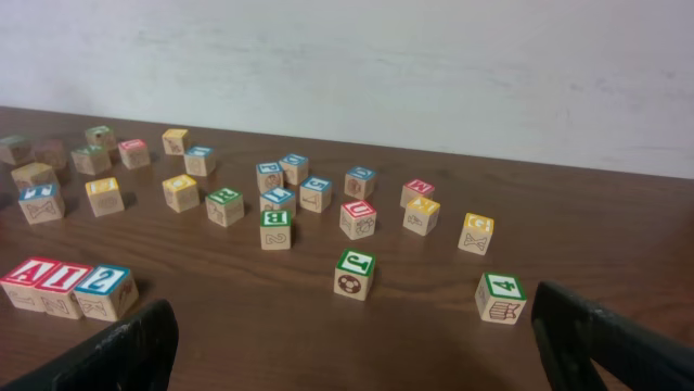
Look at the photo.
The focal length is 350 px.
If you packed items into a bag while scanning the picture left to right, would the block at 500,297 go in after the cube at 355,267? yes
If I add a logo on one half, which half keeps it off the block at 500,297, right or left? left
